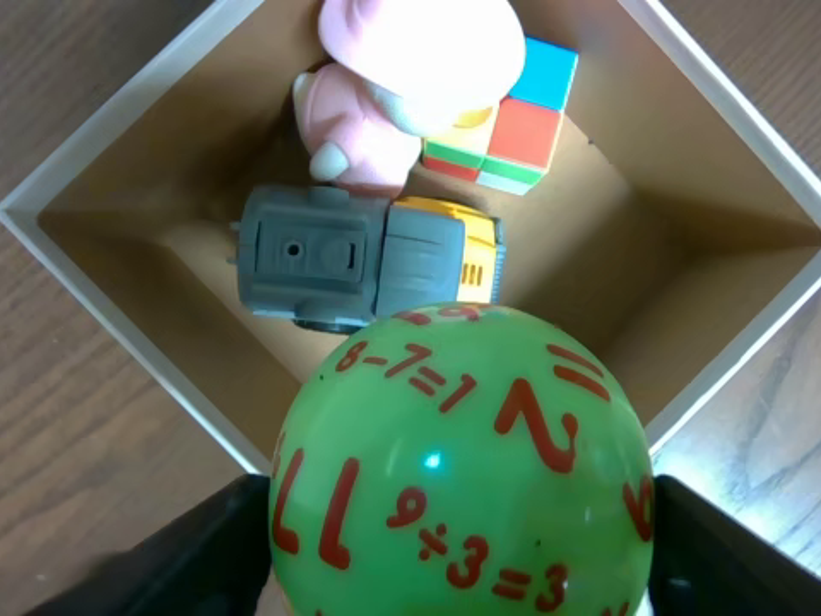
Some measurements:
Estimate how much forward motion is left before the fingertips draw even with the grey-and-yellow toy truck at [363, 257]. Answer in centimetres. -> Approximately 10.9 centimetres
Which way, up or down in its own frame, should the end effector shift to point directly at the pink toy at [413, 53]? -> Up
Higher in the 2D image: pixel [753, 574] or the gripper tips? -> The gripper tips
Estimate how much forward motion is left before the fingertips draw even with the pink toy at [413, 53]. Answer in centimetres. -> Approximately 11.5 centimetres
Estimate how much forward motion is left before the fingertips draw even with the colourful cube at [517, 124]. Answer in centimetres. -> Approximately 15.0 centimetres
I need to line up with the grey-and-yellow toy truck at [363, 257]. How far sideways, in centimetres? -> 2.9 centimetres left
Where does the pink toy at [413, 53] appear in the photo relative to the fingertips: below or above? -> Above
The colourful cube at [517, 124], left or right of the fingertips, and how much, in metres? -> 0.026 metres right
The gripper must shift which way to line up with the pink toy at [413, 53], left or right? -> Left
